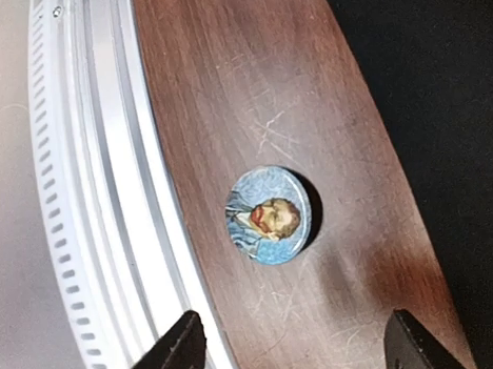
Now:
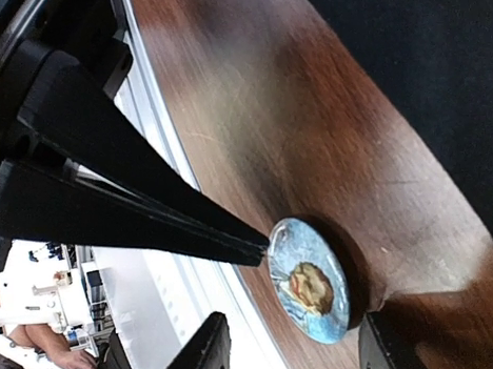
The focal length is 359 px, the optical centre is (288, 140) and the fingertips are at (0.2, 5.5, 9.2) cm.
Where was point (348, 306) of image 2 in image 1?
[308, 232]
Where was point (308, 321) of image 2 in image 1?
[259, 245]
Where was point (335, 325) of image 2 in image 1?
[291, 247]
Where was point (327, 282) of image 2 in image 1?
[296, 213]
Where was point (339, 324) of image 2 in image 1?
[296, 246]
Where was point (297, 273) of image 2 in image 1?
[265, 206]
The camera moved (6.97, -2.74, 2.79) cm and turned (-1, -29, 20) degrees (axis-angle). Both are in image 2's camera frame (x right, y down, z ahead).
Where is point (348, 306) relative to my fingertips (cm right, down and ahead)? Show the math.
Same point in image 1: (308, 232)
Lens distortion: noticeable, but triangulation still works here
Without the rotation = (308, 232) rotated by (1, 29, -20) degrees = (548, 192)
Shift in x = 548 − 348 = 200 px
Pixels from centre = 548 − 288 = 260 px
Depth = (focal length × move right − pixels from centre × move ahead) ÷ shift = (359 × 6.97 − 260 × 2.79) ÷ 200 = (2502.23 − 725.4) ÷ 200 = 1776.83 ÷ 200 = 8.9 cm
Right of the camera ≈ 1.6 cm
Down from the camera ≈ 4.5 cm
From the fingertips = (right, down, depth) − fingertips = (1.6, 4.5, 8.9) − (0.2, 5.5, 9.2) = (1.4, -1.0, -0.3) cm
If I closed now, would that point be between the fingertips? yes
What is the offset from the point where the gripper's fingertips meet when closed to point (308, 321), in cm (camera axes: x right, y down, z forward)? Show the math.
Same point in image 1: (259, 245)
Lens distortion: noticeable, but triangulation still works here
Without the rotation = (259, 245) rotated by (1, 29, -20) degrees = (490, 220)
Shift in x = 490 − 308 = 182 px
Pixels from centre = 490 − 288 = 202 px
Depth = (focal length × move right − pixels from centre × move ahead) ÷ shift = (359 × 6.97 − 202 × 2.79) ÷ 182 = (2502.23 − 563.58) ÷ 182 = 1938.65 ÷ 182 = 10.7 cm
Right of the camera ≈ 0.6 cm
Down from the camera ≈ 5.9 cm
From the fingertips = (right, down, depth) − fingertips = (0.6, 5.9, 10.7) − (0.2, 5.5, 9.2) = (0.4, 0.4, 1.5) cm
If I closed now, would that point be between the fingertips? maybe
